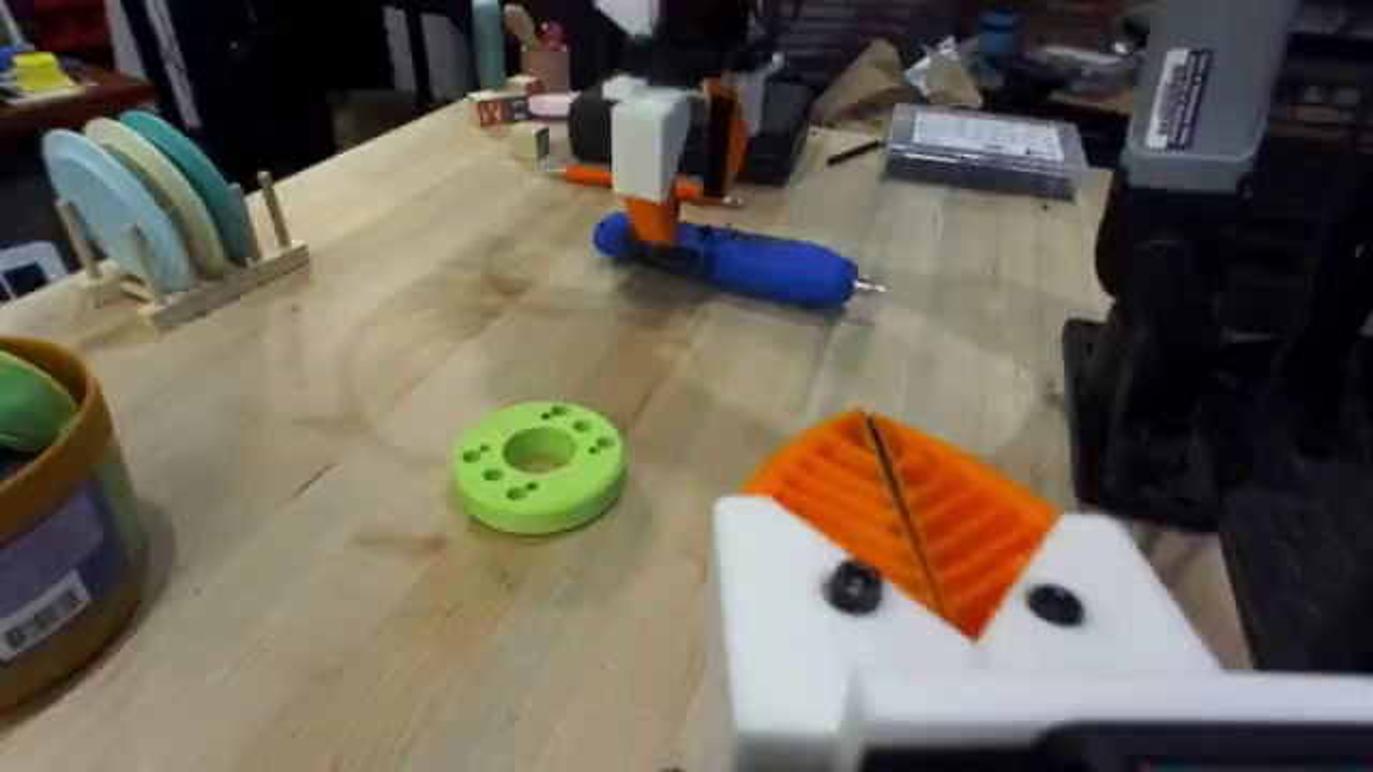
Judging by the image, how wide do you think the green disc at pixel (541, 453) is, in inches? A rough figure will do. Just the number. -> 3
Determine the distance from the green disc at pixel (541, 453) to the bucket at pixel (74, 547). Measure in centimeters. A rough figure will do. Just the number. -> 20
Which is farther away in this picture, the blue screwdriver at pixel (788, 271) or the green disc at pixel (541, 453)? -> blue screwdriver
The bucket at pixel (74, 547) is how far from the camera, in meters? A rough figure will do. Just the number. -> 0.29
